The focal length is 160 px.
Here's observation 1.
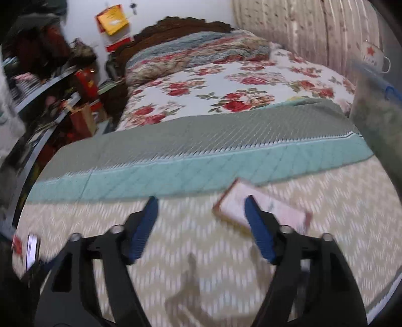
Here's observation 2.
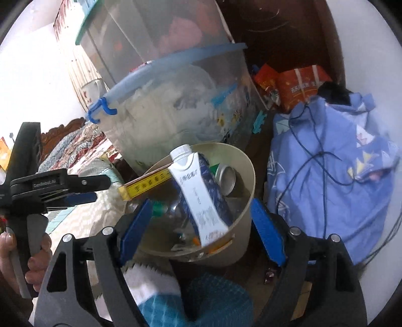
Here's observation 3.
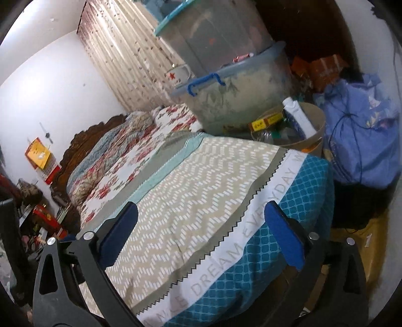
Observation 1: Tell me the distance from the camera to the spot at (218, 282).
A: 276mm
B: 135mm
B
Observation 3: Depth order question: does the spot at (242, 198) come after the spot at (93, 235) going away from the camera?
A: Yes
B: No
A
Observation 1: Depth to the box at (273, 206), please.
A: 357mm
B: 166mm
B
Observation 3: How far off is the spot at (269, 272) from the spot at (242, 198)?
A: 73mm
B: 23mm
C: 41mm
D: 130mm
D
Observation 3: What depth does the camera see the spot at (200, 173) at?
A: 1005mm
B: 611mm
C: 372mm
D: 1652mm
C
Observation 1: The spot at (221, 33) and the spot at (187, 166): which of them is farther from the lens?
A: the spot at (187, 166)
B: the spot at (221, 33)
B
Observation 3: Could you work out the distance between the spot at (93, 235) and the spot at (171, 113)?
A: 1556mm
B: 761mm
A
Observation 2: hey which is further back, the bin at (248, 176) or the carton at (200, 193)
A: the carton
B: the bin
B
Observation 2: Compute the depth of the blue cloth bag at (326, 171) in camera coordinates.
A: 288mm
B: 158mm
A
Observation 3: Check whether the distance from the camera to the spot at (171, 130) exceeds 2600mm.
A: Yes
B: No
B
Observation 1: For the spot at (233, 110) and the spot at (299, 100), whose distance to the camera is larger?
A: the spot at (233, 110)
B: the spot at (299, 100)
A
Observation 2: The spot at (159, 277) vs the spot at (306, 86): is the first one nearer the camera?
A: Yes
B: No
A
